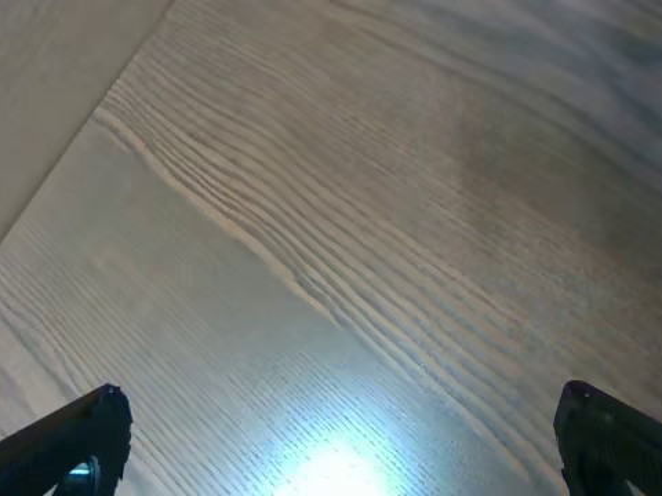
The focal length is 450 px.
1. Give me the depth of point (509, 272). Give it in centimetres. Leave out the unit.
29.7
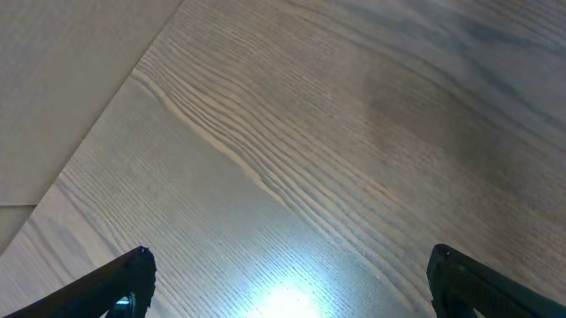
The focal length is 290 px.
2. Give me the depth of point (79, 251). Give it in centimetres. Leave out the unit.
38.9
